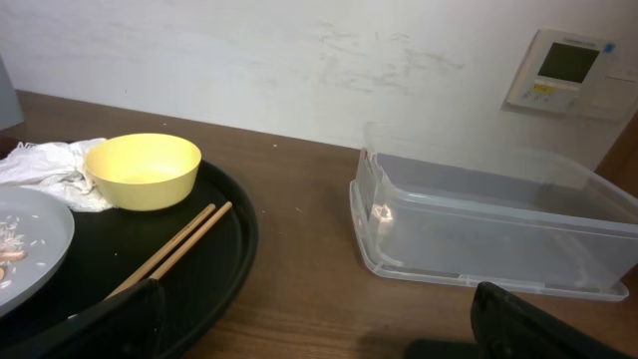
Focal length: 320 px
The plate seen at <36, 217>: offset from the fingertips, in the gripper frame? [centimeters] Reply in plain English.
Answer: In the tool frame, the offset from the fingertips to the plate seen at <36, 217> is 27.7 centimetres left, 9.5 centimetres down and 19.7 centimetres forward.
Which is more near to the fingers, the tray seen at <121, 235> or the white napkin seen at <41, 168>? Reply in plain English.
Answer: Closest is the tray.
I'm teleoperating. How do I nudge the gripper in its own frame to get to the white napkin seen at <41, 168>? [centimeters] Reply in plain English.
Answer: Move the gripper 29.3 centimetres left, 6.0 centimetres down and 23.9 centimetres forward.
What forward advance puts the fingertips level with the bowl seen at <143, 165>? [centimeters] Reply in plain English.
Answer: I'd say 30.7 centimetres.
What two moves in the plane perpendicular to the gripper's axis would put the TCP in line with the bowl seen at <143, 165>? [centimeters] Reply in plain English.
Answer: The sideways and vertical offset from the gripper's axis to the bowl seen at <143, 165> is 22.3 centimetres left and 8.4 centimetres down.
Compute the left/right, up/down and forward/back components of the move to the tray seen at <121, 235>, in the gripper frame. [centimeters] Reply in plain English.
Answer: Measured from the fingertips in the tool frame, the tray seen at <121, 235> lies 19.7 centimetres left, 11.6 centimetres down and 19.7 centimetres forward.
